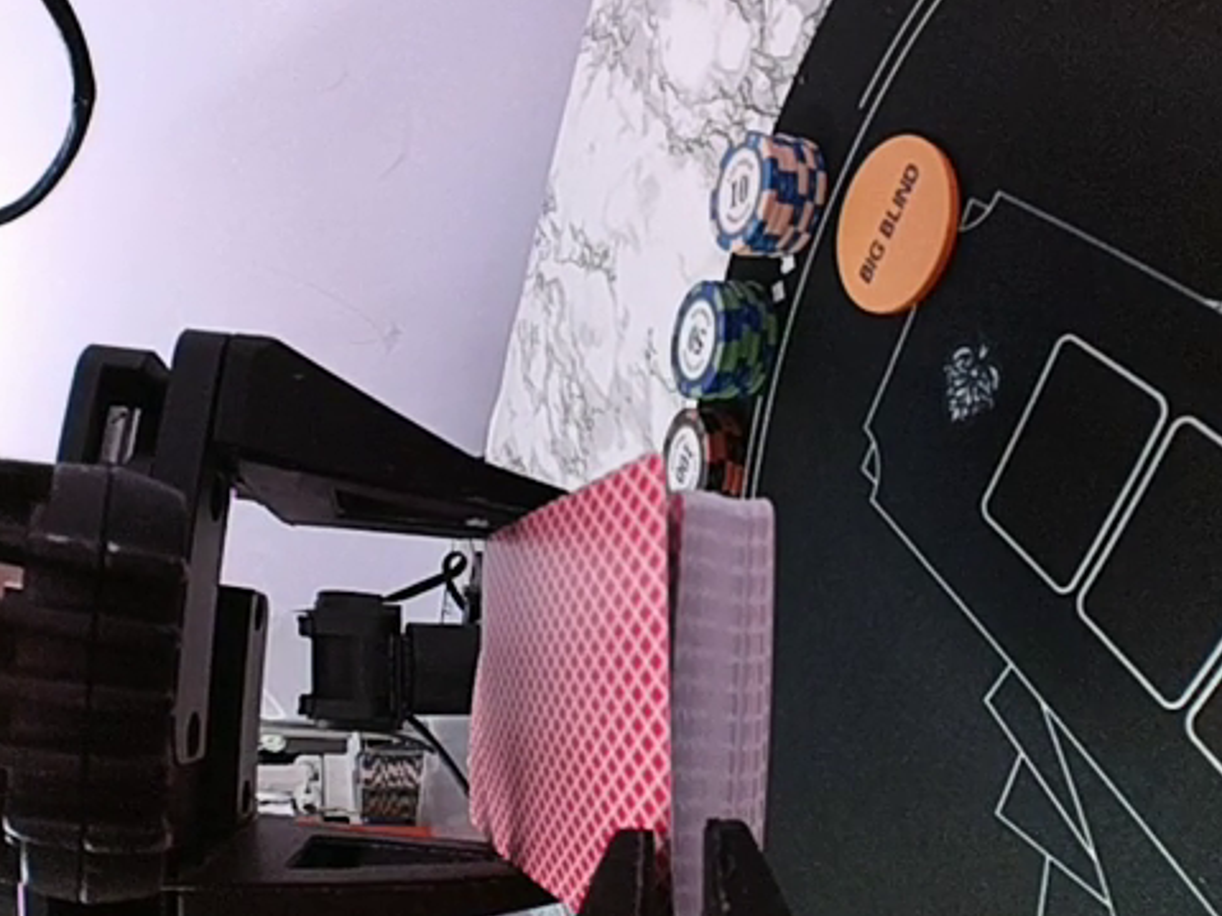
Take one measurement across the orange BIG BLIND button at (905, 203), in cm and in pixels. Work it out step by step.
True span ≈ 4.8 cm
Edges: (869, 311), (926, 141)
Apparent span = √((926 − 869)² + (311 − 141)²) = 179 px
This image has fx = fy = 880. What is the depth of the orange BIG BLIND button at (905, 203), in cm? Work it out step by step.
Depth = focal length × true span / apparent span = 880 × 4.8 / 179 = 23.6 cm
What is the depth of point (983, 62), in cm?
20.0
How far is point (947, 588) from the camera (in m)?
0.199
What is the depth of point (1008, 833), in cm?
16.8
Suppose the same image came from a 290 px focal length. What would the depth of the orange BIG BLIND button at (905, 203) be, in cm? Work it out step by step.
Depth = focal length × true span / apparent span = 290 × 4.8 / 179 = 7.8 cm
